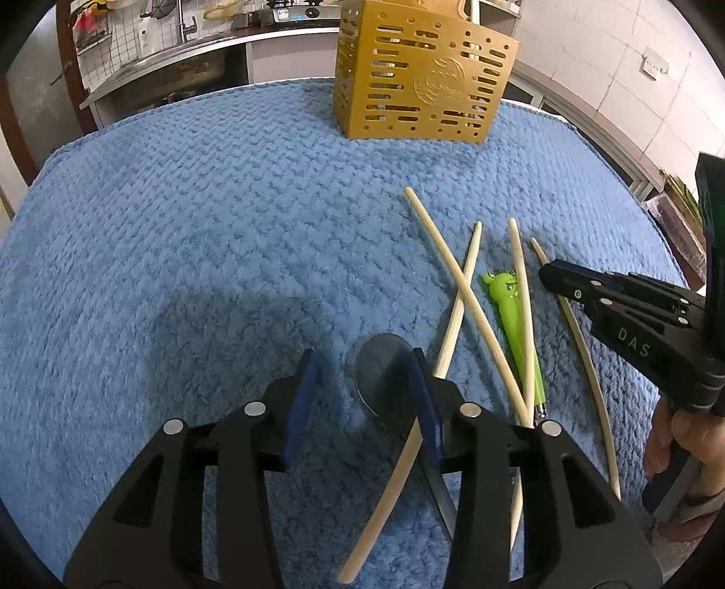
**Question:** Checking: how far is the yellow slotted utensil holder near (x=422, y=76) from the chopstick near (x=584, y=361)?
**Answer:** 24.5 cm

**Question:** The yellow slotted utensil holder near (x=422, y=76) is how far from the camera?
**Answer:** 17.7 cm

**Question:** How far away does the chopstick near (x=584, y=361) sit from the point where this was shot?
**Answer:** 13.5 cm

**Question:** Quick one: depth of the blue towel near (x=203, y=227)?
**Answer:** 15.5 cm

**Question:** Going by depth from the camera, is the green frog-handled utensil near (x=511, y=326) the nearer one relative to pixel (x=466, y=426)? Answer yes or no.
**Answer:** no

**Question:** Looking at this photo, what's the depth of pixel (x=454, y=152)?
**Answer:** 23.1 cm

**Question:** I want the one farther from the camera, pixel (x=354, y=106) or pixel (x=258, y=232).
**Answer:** pixel (x=354, y=106)

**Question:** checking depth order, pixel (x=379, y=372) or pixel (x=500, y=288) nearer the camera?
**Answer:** pixel (x=379, y=372)

